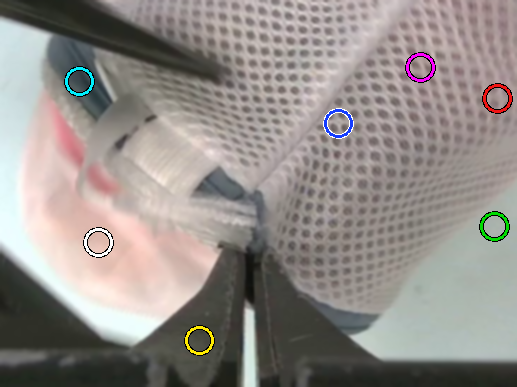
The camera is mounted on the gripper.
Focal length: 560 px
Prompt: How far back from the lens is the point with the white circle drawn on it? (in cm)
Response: around 29.8cm

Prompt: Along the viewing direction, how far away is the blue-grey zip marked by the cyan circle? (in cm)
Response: around 17.0cm

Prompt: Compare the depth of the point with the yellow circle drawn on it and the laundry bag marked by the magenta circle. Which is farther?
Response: the laundry bag marked by the magenta circle

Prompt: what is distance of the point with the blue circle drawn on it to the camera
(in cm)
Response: around 15.2cm

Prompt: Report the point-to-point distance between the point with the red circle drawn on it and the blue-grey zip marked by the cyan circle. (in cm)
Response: around 12.3cm

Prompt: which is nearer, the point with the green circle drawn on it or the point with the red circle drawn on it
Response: the point with the red circle drawn on it

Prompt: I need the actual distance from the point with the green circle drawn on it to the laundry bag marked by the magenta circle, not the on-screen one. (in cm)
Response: around 16.1cm

